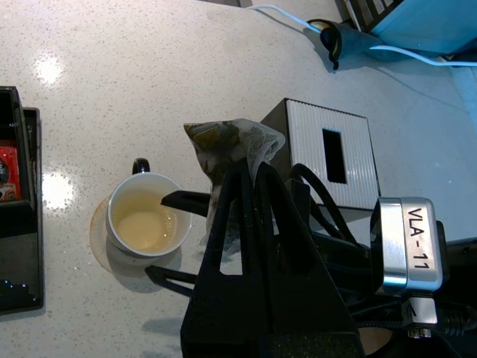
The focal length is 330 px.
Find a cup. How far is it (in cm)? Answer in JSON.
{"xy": [152, 185], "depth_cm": 37.6}
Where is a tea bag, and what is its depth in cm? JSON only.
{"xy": [234, 140], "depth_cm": 13.9}
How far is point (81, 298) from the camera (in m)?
0.385
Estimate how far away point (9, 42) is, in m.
0.438
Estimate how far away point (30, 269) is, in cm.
37.0
